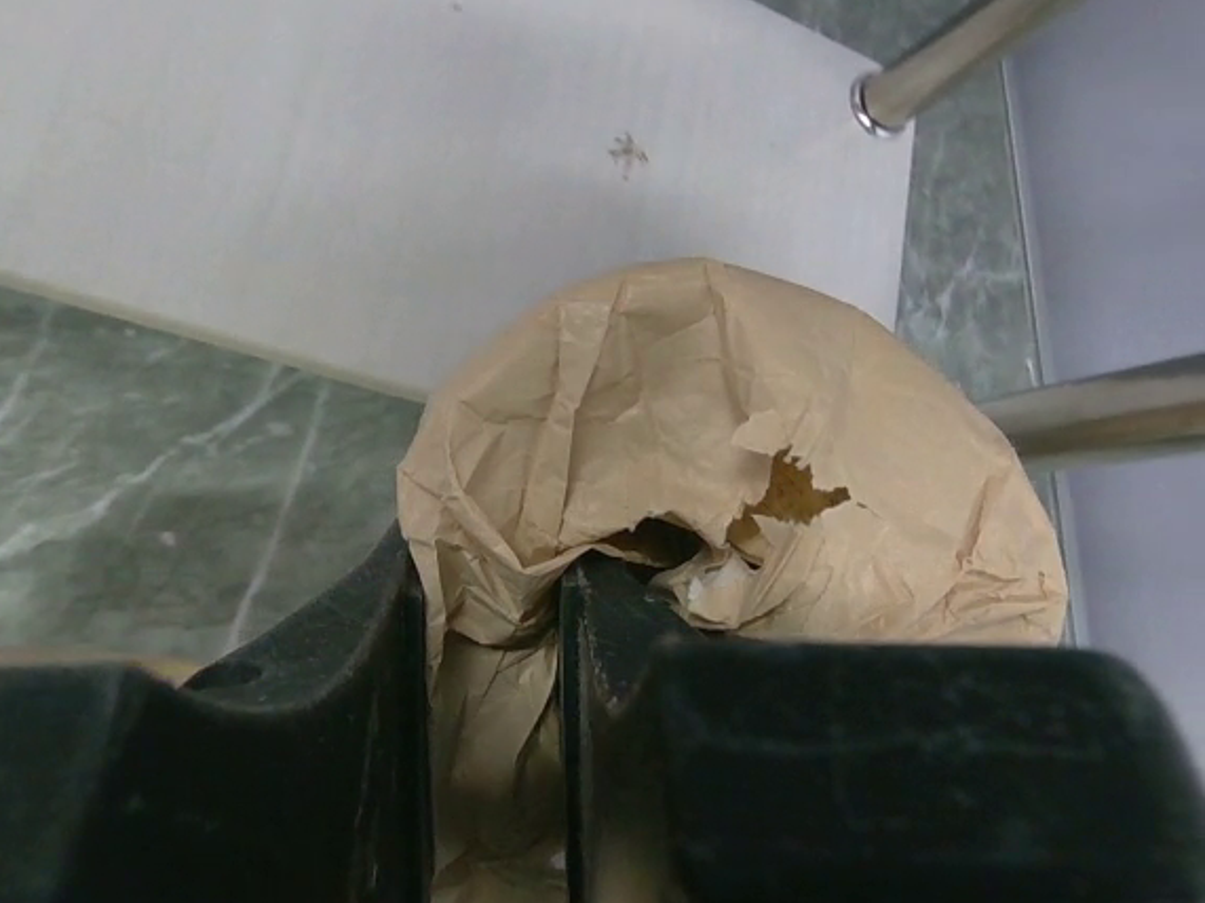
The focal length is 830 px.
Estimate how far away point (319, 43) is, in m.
0.27
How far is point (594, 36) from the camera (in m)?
0.31
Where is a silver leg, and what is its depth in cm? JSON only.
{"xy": [1142, 410], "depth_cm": 19.9}
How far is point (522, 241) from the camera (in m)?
0.29
